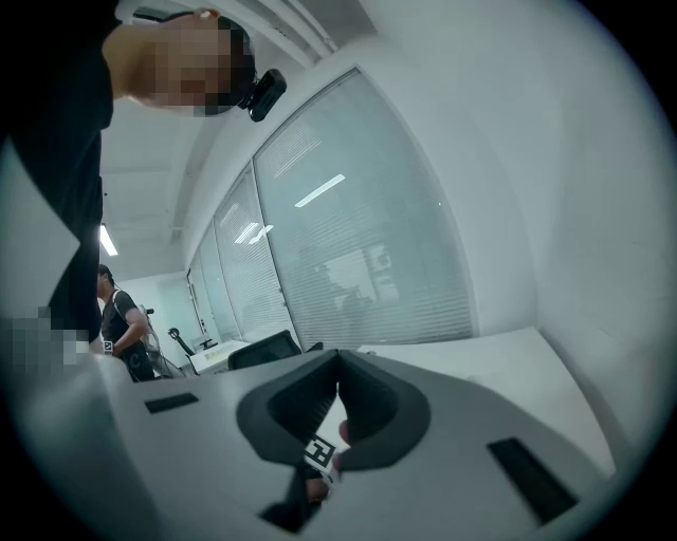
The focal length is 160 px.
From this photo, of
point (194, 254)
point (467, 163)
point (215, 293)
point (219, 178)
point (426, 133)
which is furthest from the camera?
point (194, 254)

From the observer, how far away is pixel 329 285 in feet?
2.828

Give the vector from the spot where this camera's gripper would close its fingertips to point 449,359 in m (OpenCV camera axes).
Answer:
(0.400, 0.271, 0.356)

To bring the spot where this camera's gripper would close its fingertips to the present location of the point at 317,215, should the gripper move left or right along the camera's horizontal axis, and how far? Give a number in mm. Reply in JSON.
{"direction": "left", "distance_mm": 111}

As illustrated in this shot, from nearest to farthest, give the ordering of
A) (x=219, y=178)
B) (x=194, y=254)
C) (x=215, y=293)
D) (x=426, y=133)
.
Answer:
(x=426, y=133) → (x=219, y=178) → (x=215, y=293) → (x=194, y=254)

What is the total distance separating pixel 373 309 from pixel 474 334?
0.464 meters

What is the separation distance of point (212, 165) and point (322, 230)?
2141 millimetres

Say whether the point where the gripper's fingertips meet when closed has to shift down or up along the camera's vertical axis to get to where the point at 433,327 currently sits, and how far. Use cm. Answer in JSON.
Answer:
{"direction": "down", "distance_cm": 20.0}

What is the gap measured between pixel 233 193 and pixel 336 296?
141.2cm

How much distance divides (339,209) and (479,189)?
0.620 meters

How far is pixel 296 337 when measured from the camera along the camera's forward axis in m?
1.047

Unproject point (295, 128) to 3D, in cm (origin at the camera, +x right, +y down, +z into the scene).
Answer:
(-28.9, -93.4, 82.6)

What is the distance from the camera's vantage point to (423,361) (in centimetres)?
51.3

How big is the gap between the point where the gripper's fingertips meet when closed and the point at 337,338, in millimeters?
859

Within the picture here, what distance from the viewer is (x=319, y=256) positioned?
86.6cm

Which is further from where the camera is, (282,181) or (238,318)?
(238,318)

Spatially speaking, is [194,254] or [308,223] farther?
[194,254]

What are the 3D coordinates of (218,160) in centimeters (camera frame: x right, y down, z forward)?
(-149.1, -135.5, 144.7)

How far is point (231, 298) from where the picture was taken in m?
1.558

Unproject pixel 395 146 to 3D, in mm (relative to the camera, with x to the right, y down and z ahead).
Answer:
(246, -550, 583)

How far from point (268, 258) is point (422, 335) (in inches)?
41.79

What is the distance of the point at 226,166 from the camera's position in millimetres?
1317

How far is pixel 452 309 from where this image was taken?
1.886 ft

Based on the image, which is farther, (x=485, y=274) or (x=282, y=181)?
(x=282, y=181)

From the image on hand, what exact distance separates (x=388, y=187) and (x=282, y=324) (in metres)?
1.100

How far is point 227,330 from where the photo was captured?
5.962 feet

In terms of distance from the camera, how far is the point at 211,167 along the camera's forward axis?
158.5cm
